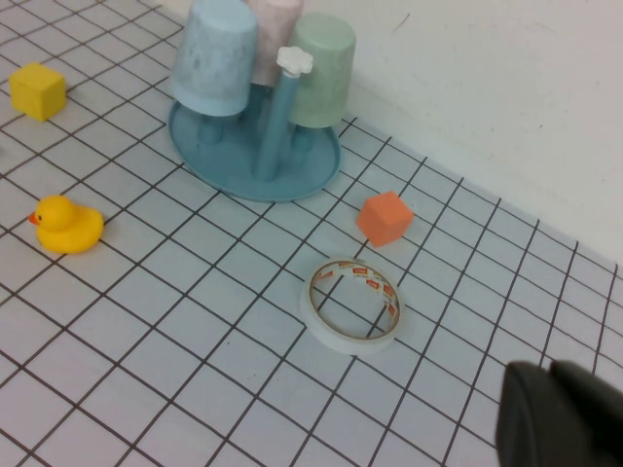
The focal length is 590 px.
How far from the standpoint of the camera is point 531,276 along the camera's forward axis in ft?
2.058

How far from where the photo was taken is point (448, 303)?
0.569 metres

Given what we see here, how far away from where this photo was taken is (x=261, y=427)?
1.428 ft

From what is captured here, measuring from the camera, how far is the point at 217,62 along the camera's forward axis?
517mm

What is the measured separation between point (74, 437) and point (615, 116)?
0.560 meters

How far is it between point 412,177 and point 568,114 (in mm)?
171

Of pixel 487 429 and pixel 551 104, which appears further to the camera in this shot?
pixel 551 104

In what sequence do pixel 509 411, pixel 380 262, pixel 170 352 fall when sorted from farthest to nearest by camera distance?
pixel 380 262
pixel 170 352
pixel 509 411

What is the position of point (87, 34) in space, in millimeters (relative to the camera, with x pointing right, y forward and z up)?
(-245, 673, 234)

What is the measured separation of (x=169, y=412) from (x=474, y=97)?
452 mm

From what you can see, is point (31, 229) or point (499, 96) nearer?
point (31, 229)

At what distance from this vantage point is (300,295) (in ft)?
1.712

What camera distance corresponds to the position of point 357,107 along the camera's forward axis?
71.4 cm

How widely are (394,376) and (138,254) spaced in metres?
0.241

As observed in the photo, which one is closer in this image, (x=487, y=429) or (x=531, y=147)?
(x=487, y=429)

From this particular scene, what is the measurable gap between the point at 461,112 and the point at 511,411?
593 millimetres

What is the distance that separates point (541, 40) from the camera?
57.5 centimetres

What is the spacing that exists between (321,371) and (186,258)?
152 millimetres

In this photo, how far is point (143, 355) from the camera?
0.445m

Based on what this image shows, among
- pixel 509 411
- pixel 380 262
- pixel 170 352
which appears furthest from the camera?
pixel 380 262

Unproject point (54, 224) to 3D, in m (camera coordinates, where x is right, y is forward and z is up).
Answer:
(-0.193, 0.461, 0.012)

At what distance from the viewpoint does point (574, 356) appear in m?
0.572

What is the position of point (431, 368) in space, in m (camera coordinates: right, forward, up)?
(0.112, 0.514, -0.112)
